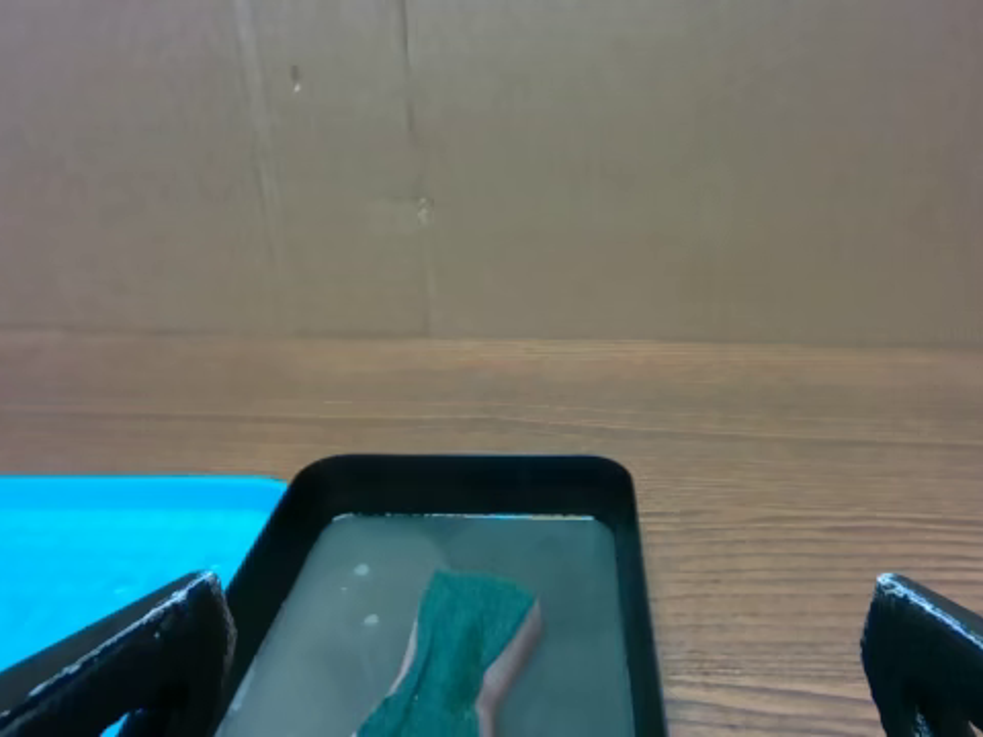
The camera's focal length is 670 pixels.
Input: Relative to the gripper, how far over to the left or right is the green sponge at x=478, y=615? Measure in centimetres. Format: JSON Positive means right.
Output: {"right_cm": -2.9}
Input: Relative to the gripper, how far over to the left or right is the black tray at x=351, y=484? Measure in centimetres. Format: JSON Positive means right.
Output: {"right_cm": -11.3}
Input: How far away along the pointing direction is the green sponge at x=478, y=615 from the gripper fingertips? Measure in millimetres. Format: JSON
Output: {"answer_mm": 144}
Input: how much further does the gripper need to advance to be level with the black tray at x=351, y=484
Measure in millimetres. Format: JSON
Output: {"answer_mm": 251}
